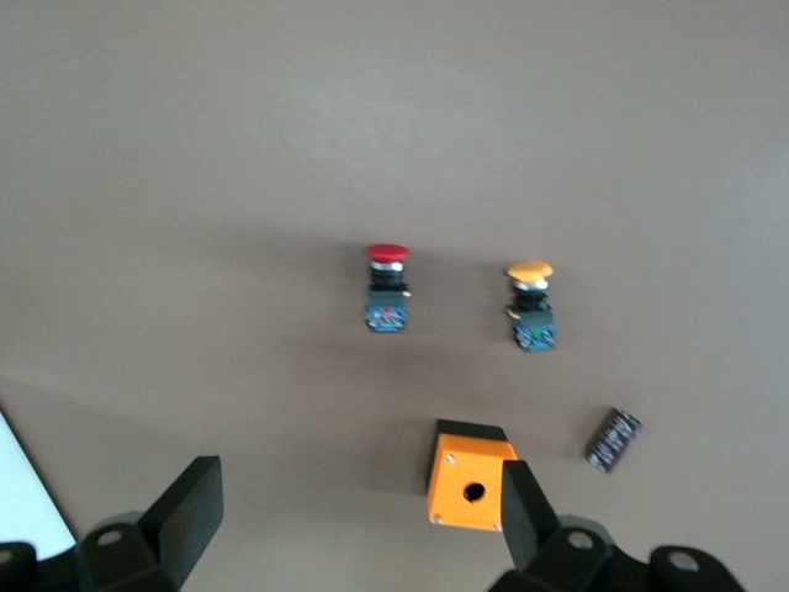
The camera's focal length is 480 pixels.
The arm brings its fingertips to the orange box near x=471, y=490 by translating the gripper 8 cm right, 16 cm down and 27 cm forward.
